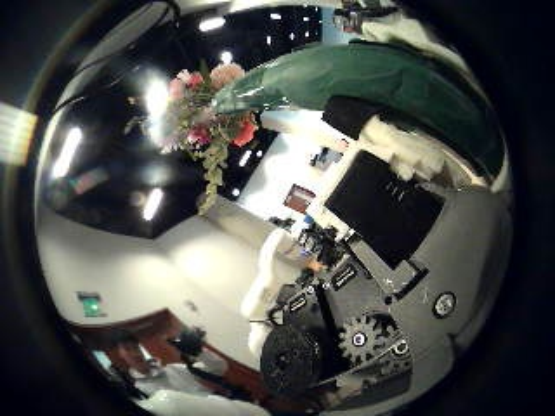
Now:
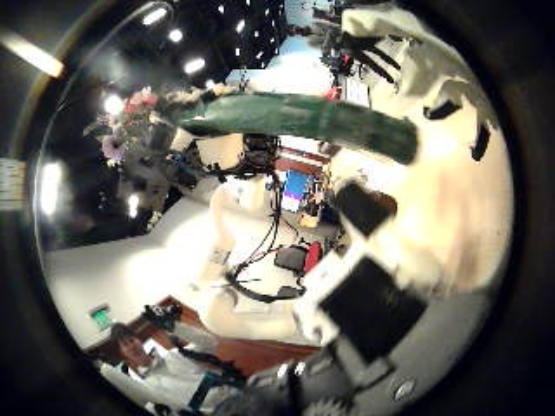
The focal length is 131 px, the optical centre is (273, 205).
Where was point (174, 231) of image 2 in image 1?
[183, 245]
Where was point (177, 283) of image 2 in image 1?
[177, 298]
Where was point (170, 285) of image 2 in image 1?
[170, 298]
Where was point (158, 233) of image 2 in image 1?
[166, 241]
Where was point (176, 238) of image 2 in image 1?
[183, 253]
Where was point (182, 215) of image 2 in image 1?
[195, 232]
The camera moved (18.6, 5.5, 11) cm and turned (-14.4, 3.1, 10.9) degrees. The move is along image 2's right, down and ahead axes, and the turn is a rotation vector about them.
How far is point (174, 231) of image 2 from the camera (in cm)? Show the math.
Same point in image 1: (183, 245)
Lens distortion: too large to triangulate
Estimated depth ≈ 209.8 cm
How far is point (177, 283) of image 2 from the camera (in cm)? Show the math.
Same point in image 1: (177, 298)
Lens distortion: too large to triangulate
Estimated depth ≈ 137.2 cm
